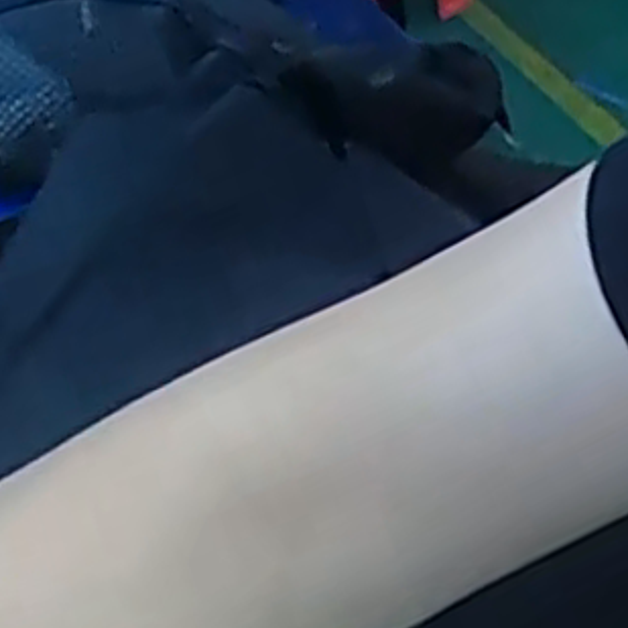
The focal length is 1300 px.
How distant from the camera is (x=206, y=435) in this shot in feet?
0.983

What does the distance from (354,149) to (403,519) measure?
187 mm

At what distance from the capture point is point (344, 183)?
44.3cm

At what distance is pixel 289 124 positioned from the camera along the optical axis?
0.446 metres

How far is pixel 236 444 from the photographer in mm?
297

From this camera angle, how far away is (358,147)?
1.465ft

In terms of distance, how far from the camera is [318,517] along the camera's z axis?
29.0cm

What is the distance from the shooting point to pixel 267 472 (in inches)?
11.48

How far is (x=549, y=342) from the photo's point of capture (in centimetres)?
27.2

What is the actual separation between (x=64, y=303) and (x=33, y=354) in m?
0.019

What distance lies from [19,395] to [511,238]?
0.180 meters

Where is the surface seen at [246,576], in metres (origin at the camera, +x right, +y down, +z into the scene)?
(-0.015, 0.058, 0.293)

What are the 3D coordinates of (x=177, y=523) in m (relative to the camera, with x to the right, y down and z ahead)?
(-0.030, 0.046, 0.290)

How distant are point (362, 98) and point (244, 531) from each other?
20.3cm

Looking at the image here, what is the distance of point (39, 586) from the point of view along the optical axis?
11.46 inches

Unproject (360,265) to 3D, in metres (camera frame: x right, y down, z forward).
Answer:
(0.015, -0.017, 0.435)
